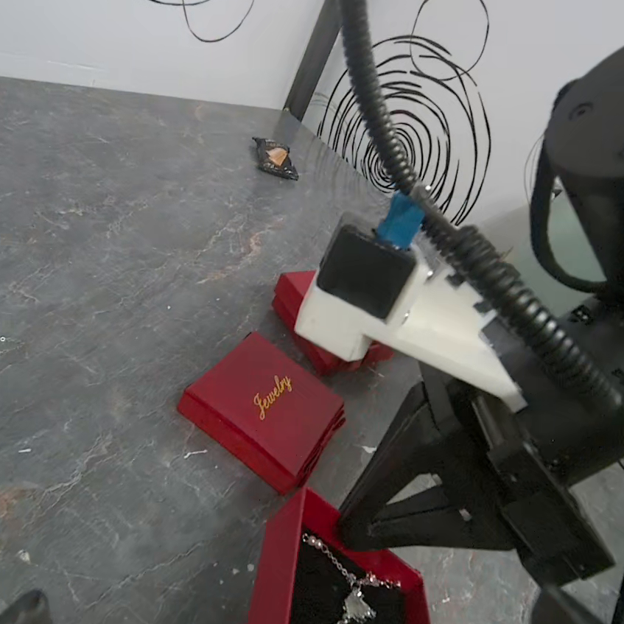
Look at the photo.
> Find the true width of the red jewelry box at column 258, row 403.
0.086 m
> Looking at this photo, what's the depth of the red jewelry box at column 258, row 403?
0.321 m
